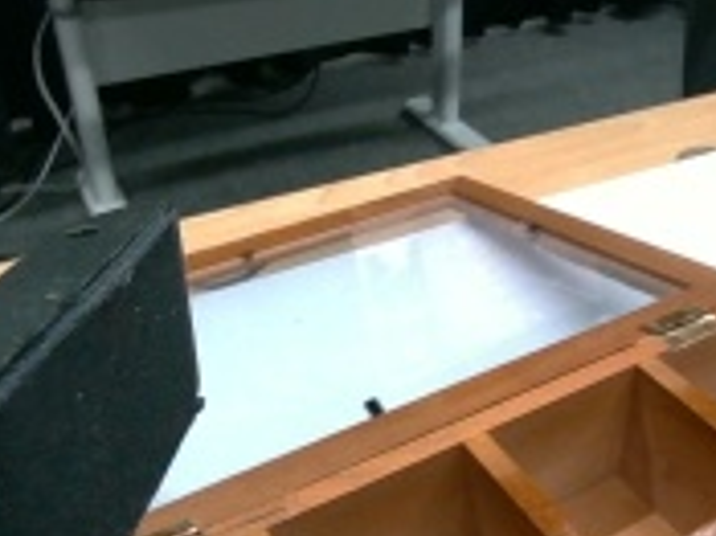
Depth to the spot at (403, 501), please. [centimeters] 24.0
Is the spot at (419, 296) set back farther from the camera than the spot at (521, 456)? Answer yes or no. yes
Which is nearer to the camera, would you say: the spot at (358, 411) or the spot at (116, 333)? spot at (116, 333)
